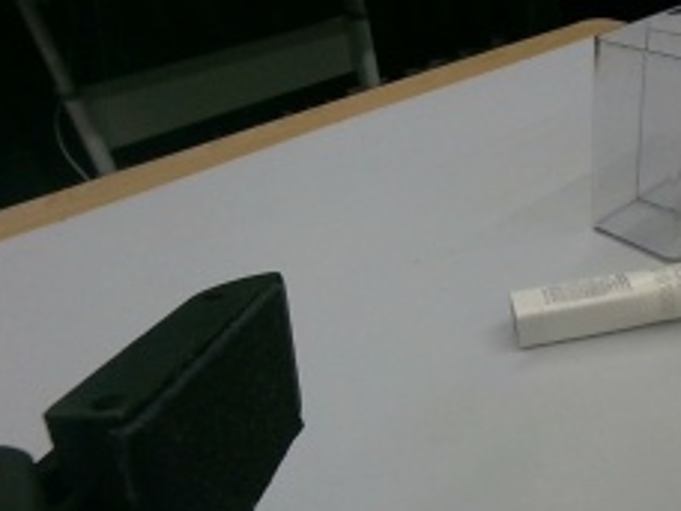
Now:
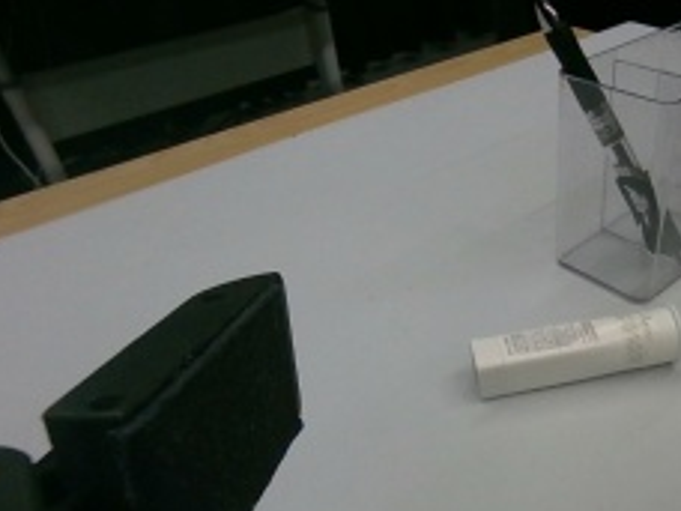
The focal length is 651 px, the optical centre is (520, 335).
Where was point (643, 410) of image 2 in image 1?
[676, 358]
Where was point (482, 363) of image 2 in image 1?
[521, 311]
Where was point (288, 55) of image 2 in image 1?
[330, 61]
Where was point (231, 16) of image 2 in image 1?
[275, 25]
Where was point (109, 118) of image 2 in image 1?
[160, 125]
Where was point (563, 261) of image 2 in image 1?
[598, 227]
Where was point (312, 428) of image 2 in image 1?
[361, 374]
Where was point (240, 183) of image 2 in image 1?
[290, 164]
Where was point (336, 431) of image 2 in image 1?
[384, 377]
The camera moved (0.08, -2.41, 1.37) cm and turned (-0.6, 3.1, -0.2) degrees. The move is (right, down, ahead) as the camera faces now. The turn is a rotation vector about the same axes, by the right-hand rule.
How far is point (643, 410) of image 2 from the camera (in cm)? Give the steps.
Match in image 1: (676, 358)
Lens distortion: small
Corrected for the turn = (676, 358) rotated by (0.6, -3.1, 0.2) degrees = (639, 351)
Parallax in y = 351 − 410 = -59 px
Pixels from centre = 351 − 335 = 16 px
Depth = (focal length × move down − pixels from centre × move ahead) / parallax = (651 × (-2.41) − 16 × 1.37) / (-59) = (-1568.91 − 21.92) / (-59) = -1590.83 / (-59) = 27.0 cm
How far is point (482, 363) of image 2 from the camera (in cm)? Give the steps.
Match in image 1: (521, 311)
Lens distortion: small
Corrected for the turn = (521, 311) rotated by (0.6, -3.1, 0.2) degrees = (486, 304)
Parallax in y = 304 − 363 = -59 px
Pixels from centre = 304 − 335 = -31 px
Depth = (focal length × move down − pixels from centre × move ahead) / parallax = (651 × (-2.41) − (-31) × 1.37) / (-59) = (-1568.91 − (-42.47)) / (-59) = -1526.44 / (-59) = 25.9 cm
